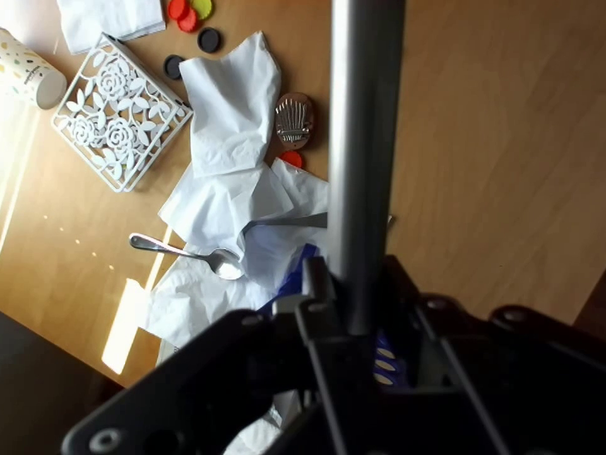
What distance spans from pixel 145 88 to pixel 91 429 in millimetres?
588

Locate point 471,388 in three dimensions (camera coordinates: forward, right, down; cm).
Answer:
(9.0, 3.2, 3.1)

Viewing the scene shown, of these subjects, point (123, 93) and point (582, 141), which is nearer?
point (582, 141)

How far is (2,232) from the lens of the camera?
2.428ft

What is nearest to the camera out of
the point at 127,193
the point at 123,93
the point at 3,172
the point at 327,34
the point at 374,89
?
the point at 374,89

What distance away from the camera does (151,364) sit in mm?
688

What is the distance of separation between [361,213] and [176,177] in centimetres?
54.0

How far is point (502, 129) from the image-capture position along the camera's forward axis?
0.533 m

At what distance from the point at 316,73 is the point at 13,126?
0.496m

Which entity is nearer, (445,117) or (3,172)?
(445,117)

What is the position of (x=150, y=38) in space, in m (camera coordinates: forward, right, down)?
(0.628, -0.211, -0.260)

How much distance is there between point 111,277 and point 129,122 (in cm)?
23.9

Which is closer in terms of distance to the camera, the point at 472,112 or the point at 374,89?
the point at 374,89

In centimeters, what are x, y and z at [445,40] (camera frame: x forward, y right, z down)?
(53.8, 15.9, -21.1)

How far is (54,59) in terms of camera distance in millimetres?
671

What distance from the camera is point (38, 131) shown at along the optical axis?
698mm

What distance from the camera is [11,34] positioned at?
2.259ft

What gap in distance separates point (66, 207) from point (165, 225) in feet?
0.586

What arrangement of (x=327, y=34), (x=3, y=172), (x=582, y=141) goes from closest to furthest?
(x=582, y=141) < (x=327, y=34) < (x=3, y=172)

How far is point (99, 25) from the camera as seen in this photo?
638mm

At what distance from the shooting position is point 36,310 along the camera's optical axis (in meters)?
0.737

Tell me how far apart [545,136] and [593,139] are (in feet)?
0.146

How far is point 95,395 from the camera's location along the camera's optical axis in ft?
4.986
